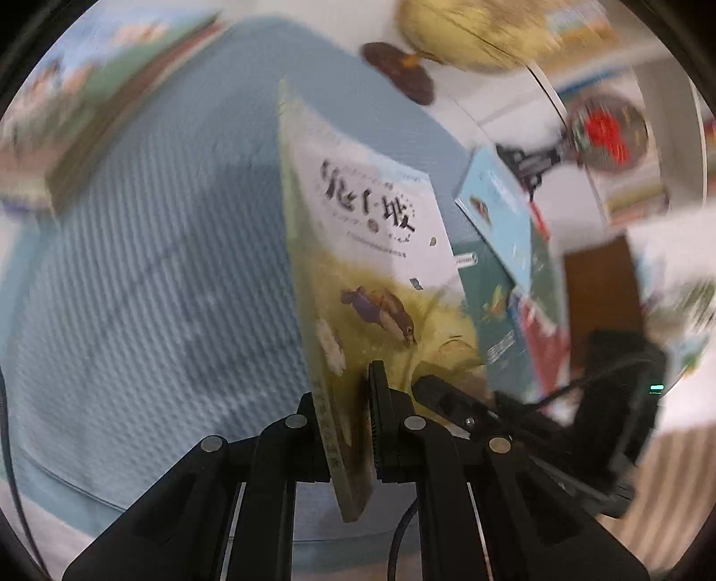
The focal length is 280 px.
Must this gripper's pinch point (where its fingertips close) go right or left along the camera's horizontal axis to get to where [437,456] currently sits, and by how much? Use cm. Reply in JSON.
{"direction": "right", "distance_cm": 2.2}

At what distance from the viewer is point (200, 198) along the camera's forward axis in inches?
4.82

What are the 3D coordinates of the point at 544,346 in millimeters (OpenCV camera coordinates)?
(288, 72, 343)

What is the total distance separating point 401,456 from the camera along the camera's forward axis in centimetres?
6.9

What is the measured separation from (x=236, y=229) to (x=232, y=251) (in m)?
0.012

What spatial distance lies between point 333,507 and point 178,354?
0.124m

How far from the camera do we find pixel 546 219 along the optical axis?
588 millimetres

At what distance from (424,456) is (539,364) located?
1.206 feet

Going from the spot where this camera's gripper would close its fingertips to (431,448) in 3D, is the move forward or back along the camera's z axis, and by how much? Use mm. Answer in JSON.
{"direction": "back", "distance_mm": 65}

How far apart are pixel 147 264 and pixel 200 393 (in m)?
0.066

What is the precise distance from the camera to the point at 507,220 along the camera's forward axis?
0.326 m

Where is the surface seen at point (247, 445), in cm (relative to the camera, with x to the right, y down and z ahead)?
(-3.2, 4.4, 7.0)

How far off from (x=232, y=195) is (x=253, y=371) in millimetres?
95

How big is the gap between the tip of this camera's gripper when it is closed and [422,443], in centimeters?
6.5

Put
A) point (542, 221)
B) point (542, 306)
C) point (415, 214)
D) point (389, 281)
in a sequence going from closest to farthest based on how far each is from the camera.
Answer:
1. point (389, 281)
2. point (415, 214)
3. point (542, 306)
4. point (542, 221)

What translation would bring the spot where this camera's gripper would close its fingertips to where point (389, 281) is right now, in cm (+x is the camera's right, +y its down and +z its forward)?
(2.3, -4.6, 4.2)

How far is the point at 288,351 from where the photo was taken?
0.138m

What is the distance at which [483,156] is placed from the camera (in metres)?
0.354

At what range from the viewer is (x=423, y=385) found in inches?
5.97

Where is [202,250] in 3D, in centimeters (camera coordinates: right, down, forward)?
(-7.5, -2.4, 12.0)

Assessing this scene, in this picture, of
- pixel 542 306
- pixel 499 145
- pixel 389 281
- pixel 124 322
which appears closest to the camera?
pixel 124 322

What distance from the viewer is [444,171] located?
26.8 cm

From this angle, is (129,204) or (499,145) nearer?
(129,204)

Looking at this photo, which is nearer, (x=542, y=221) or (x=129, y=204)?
(x=129, y=204)

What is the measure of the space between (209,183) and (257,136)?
0.049m

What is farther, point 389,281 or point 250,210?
point 389,281

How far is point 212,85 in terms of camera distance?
0.130 m
